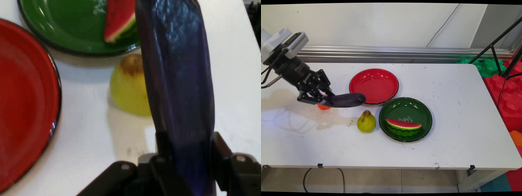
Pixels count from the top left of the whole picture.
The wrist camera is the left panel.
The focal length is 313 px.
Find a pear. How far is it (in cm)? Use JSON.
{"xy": [128, 87], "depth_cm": 33.2}
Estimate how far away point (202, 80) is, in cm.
16.3
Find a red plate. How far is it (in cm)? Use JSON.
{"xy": [6, 105], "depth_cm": 39.3}
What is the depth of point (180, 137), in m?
0.164
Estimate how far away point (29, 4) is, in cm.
42.3
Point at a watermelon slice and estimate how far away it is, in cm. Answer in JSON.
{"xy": [120, 6], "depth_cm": 41.4}
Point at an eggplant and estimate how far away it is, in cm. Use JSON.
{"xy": [177, 74], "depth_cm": 15.9}
